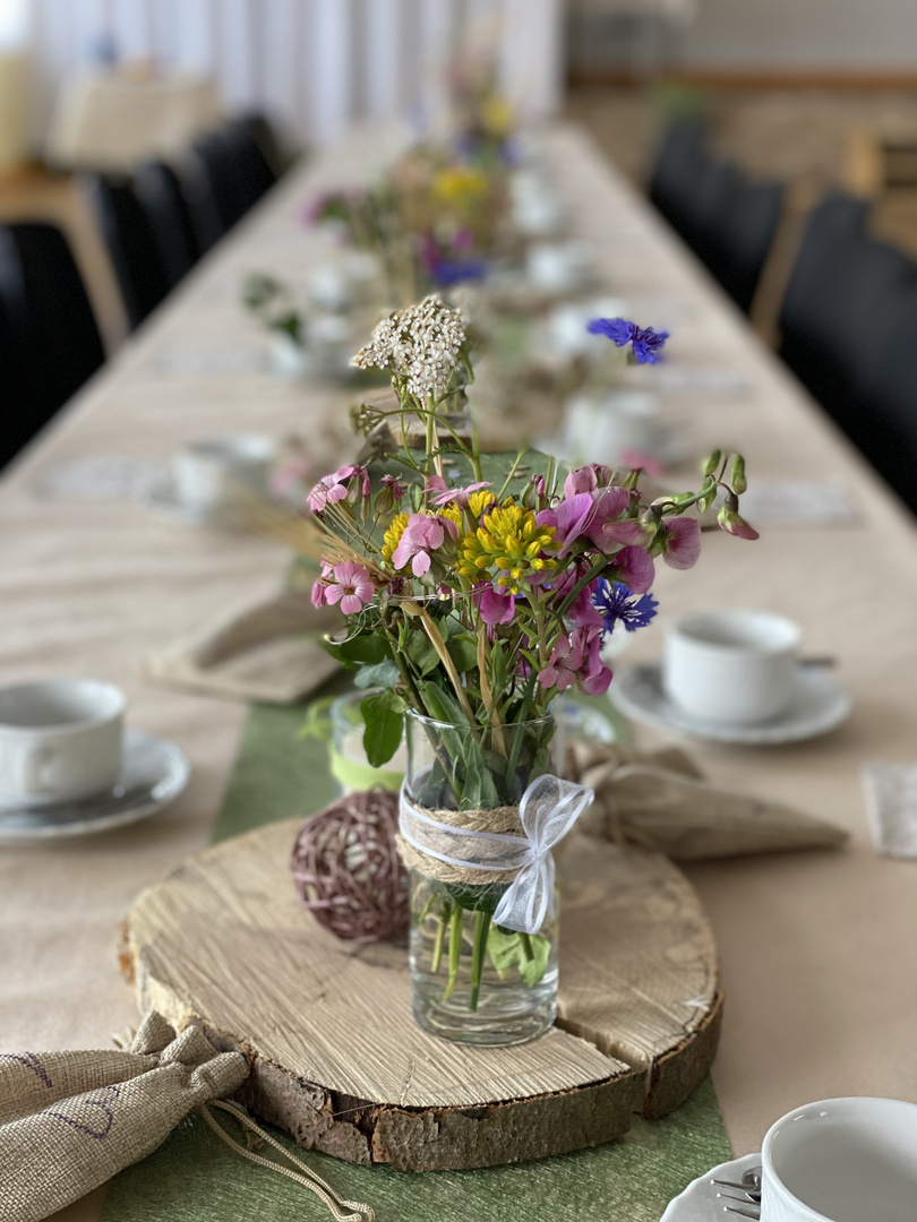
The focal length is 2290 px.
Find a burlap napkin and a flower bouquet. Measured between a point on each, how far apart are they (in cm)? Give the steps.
Burlap napkin: pixel (684, 808), depth ≈ 121.9 cm
Flower bouquet: pixel (487, 663), depth ≈ 97.1 cm
Offset across the image ≈ 13.6 cm
Depth offset = 121.9 - 97.1 = 24.8 cm
Straight-line distance = √(offset across the image² + depth offset²) = √(13.6² + 24.8²) = 28.3 cm
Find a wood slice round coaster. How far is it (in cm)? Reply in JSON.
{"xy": [373, 1035], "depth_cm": 103.8}
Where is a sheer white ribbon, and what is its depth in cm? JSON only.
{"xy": [504, 850], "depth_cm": 99.1}
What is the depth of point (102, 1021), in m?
1.106
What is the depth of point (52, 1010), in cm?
111.1
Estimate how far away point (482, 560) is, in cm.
90.7
